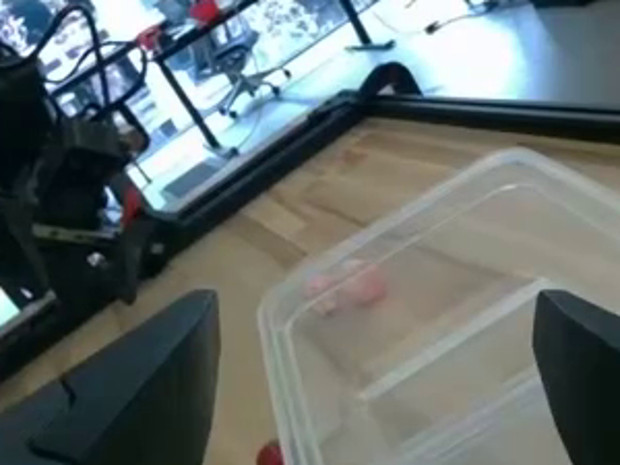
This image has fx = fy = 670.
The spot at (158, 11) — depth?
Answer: It's 4221 mm away.
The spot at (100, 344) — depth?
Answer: It's 630 mm away.
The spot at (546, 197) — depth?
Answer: It's 363 mm away.
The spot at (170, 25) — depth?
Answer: It's 4125 mm away.
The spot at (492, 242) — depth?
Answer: It's 400 mm away.
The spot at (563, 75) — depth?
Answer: It's 2590 mm away.
